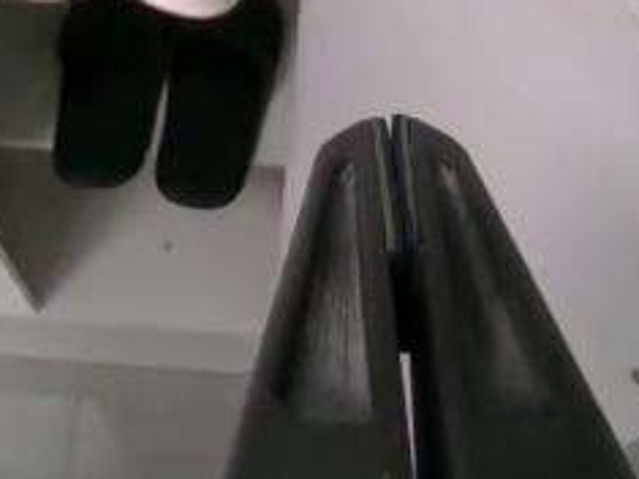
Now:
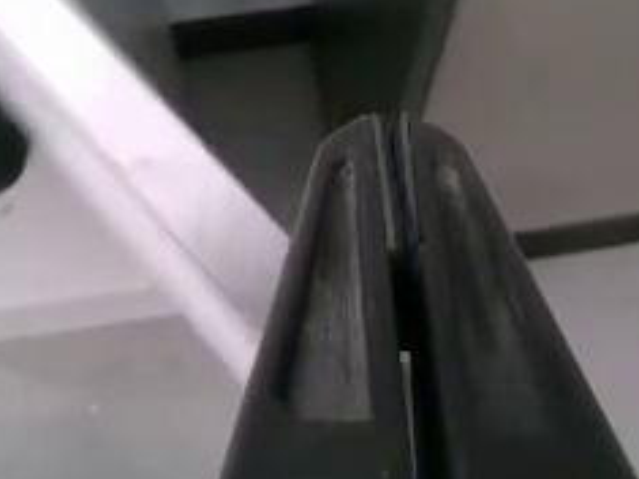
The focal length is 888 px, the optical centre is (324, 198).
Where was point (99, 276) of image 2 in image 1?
[230, 318]
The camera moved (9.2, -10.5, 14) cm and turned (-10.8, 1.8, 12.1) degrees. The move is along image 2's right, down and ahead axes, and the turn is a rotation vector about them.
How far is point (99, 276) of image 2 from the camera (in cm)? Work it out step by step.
Same point in image 1: (230, 318)
Lens distortion: small
With the camera's turn undone = (230, 318) rotated by (10.8, -1.8, -12.1) degrees = (212, 171)
Disparity in x = 212 - 99 = 113 px
Pixels from centre = 212 - 324 = -112 px
Depth = (focal length * move right - pixels from centre * move ahead) / disparity = (888 * 9.2 - (-112) * 14) / 113 = (8169.6 - (-1568)) / 113 = 9737.6 / 113 = 86.2 cm
